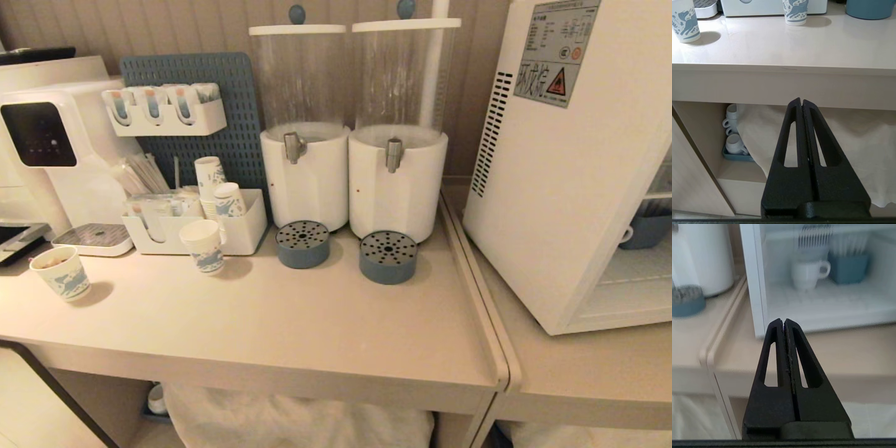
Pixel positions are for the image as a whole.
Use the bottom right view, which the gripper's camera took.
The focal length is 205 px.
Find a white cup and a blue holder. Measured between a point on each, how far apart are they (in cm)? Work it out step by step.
White cup: pixel (808, 274), depth ≈ 50.7 cm
Blue holder: pixel (848, 268), depth ≈ 52.0 cm
Gap across the image ≈ 10.8 cm
Depth gap = 52.0 - 50.7 = 1.3 cm
Distance = sqrt(gap across the image^2 + depth gap^2) = sqrt(10.8^2 + 1.3^2) = 10.9 cm
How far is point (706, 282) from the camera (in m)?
0.639
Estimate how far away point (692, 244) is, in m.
0.569
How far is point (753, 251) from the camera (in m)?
0.346
